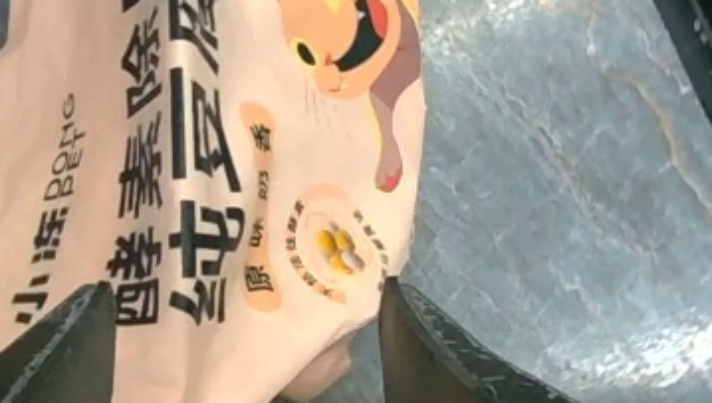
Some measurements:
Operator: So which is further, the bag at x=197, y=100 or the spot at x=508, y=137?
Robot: the spot at x=508, y=137
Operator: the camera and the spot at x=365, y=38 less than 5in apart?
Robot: no
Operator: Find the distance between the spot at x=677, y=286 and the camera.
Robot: 362mm
